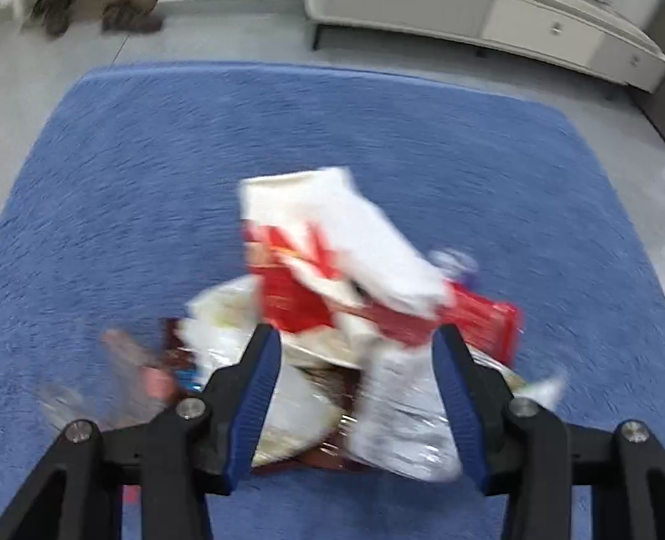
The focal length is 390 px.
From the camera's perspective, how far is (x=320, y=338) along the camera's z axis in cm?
19.4

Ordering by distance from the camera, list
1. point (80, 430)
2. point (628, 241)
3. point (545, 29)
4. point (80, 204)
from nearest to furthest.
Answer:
point (80, 430)
point (80, 204)
point (628, 241)
point (545, 29)

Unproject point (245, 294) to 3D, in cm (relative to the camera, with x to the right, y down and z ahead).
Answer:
(-4.7, 1.4, 21.0)

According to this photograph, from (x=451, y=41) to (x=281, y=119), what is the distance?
4.841ft

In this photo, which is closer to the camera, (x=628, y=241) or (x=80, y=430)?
(x=80, y=430)

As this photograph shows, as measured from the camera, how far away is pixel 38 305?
8.27 inches

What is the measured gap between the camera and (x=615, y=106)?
146.6 centimetres

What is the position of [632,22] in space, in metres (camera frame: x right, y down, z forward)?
(1.592, -1.280, 1.304)

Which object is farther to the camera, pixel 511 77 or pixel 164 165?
pixel 511 77

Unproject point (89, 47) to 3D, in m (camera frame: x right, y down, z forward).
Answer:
(-0.973, -0.830, 1.134)

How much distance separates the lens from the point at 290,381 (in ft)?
0.605

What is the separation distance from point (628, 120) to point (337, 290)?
2035 millimetres

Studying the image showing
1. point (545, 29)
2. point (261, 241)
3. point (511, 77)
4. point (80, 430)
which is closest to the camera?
point (80, 430)

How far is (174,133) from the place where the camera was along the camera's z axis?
0.986ft

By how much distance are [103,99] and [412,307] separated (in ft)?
1.115

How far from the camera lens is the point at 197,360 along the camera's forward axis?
0.632ft

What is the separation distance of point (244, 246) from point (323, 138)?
126 millimetres

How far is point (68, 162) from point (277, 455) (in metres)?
0.281

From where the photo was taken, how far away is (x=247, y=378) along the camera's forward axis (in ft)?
0.308

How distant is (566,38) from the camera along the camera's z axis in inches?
46.76

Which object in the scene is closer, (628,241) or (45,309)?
(45,309)

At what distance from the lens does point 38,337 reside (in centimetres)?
20.0

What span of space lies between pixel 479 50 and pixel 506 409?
1.763 metres
